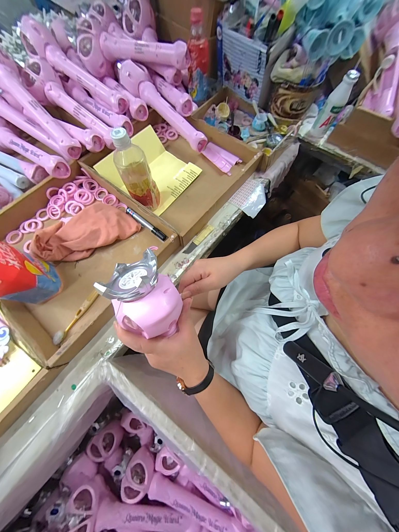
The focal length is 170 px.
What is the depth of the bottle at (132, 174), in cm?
39.3
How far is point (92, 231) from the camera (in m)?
0.390
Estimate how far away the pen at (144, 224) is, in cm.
44.8
